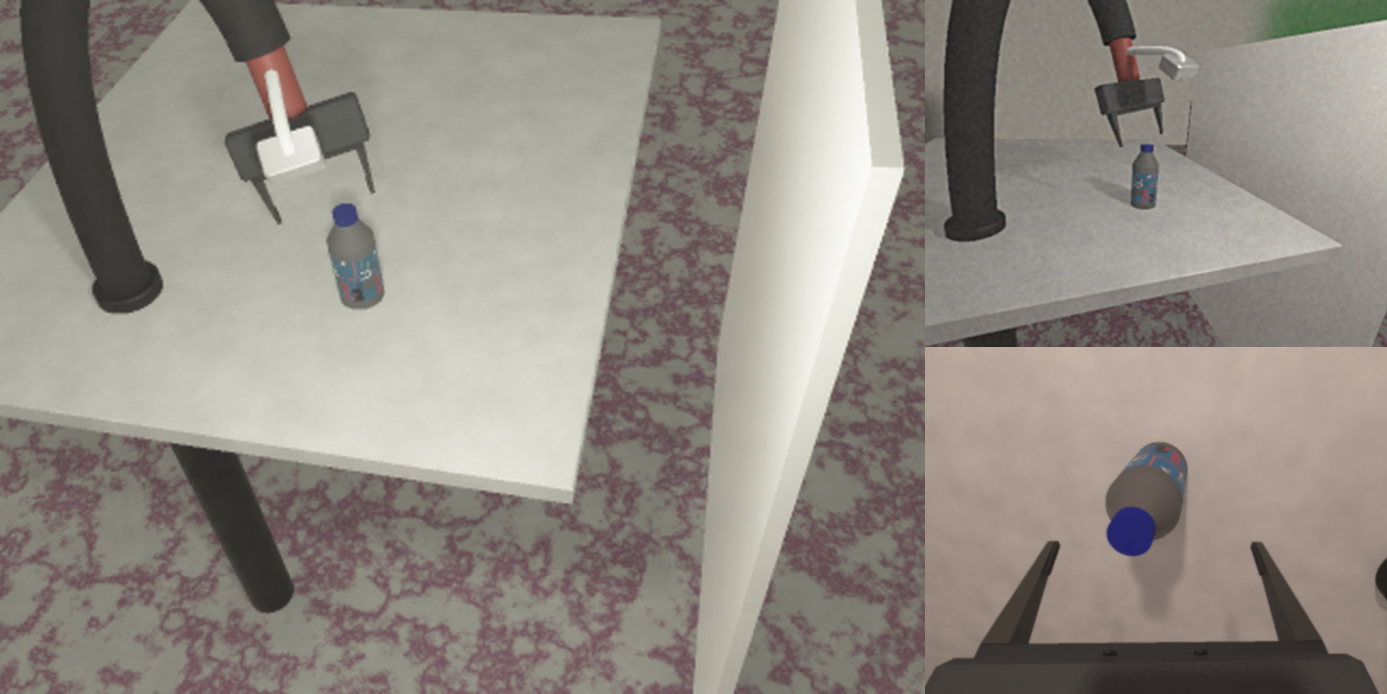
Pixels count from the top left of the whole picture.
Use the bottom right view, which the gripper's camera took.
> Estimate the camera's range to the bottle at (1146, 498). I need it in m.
0.184 metres.
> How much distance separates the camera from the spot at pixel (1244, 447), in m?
0.267 metres.
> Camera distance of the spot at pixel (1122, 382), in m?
0.258 metres.
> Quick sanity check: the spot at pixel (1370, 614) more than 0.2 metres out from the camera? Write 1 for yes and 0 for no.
1
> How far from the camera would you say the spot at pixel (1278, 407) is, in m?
0.245 metres.
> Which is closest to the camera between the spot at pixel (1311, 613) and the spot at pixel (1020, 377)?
The spot at pixel (1020, 377).
